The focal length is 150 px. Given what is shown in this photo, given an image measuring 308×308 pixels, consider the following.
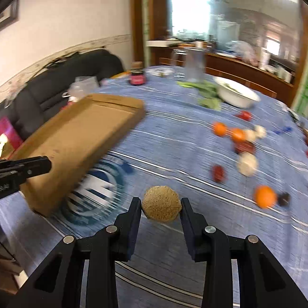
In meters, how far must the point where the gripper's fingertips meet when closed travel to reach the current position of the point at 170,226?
0.064

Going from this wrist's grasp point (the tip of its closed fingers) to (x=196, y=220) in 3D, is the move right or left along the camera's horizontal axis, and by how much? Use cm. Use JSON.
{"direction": "right", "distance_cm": 2.1}

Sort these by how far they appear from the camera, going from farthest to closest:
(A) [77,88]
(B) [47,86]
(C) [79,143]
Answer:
(B) [47,86], (A) [77,88], (C) [79,143]

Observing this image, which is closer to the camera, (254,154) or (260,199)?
(260,199)

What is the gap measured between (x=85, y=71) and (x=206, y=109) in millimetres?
1161

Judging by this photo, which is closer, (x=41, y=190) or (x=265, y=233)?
(x=265, y=233)

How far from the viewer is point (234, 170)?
8.82 inches

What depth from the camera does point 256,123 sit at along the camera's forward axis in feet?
1.053

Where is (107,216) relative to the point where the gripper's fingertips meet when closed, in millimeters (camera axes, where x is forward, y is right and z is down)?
(53, -70, 40)

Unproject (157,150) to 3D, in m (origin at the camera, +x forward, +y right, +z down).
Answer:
(0.263, 0.007, -0.007)

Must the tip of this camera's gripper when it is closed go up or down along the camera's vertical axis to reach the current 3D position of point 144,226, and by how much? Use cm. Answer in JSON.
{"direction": "down", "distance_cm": 4.7}

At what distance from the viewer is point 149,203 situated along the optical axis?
0.341 feet

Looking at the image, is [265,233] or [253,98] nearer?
[265,233]

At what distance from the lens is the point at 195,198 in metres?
0.194

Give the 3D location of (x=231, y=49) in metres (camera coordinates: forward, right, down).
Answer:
(0.774, 0.570, -0.812)

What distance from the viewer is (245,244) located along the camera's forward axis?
56mm

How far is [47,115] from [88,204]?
3.456 feet

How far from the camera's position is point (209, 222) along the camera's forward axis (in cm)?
16.8

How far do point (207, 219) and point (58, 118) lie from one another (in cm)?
40.6

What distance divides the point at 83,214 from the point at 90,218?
1.4 centimetres

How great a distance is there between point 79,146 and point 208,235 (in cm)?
28.4

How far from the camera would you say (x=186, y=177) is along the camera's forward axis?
21.9 cm

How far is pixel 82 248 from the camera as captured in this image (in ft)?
0.196

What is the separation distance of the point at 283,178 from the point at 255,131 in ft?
0.430

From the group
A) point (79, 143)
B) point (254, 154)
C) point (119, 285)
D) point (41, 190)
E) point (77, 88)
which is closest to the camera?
point (119, 285)

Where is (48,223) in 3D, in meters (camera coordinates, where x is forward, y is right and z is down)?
(0.166, -0.169, 0.105)

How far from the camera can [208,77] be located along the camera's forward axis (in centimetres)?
56.4
